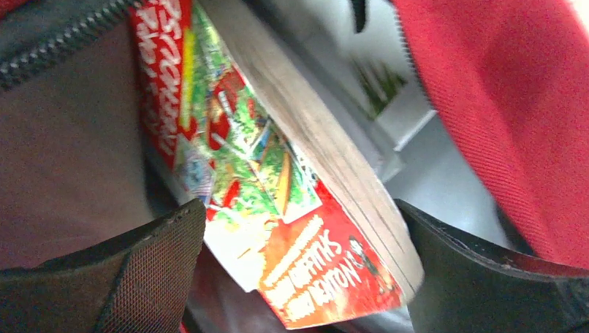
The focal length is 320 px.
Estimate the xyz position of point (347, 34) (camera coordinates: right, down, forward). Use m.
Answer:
(0.031, -0.077, 0.184)

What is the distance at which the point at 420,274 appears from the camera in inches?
4.21

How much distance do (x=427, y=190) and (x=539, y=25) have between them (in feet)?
0.38

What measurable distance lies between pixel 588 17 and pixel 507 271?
0.11m

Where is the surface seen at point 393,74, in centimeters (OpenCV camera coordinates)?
(5.6, -5.2, 17.8)

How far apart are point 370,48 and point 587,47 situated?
9.5 centimetres

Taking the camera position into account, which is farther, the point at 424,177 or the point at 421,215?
the point at 424,177

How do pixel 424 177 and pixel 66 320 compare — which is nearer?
pixel 66 320

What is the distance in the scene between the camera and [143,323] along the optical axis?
0.297 ft

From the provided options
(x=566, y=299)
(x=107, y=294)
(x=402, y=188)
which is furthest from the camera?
(x=402, y=188)

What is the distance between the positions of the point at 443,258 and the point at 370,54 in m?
0.13

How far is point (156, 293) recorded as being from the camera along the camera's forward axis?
0.10 m

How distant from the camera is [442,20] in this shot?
0.13m

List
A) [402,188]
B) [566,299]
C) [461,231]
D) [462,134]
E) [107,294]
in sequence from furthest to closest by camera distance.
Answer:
1. [402,188]
2. [462,134]
3. [461,231]
4. [107,294]
5. [566,299]

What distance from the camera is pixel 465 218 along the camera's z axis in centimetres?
20.2

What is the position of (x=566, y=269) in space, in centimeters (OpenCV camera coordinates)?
(5.9, 2.2, 6.6)

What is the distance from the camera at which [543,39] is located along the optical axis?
0.12m

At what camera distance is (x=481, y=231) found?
0.647ft

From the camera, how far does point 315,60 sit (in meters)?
0.20

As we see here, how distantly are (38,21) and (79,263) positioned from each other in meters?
0.08

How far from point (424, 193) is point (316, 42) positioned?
0.12 m

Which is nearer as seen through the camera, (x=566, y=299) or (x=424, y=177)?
(x=566, y=299)

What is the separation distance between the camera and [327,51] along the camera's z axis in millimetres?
193
